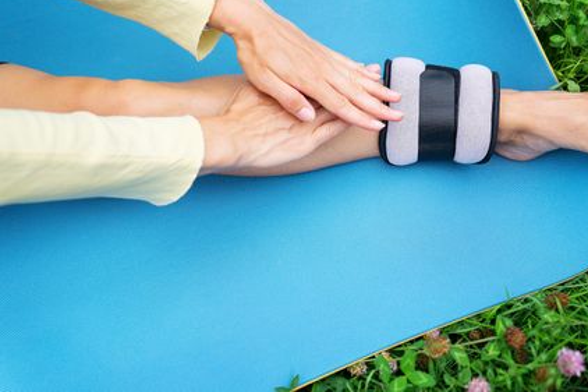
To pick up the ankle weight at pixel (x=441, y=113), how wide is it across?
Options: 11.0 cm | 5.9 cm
11.0 cm
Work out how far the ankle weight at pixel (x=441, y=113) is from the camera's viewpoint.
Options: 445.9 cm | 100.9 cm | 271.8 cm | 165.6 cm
100.9 cm
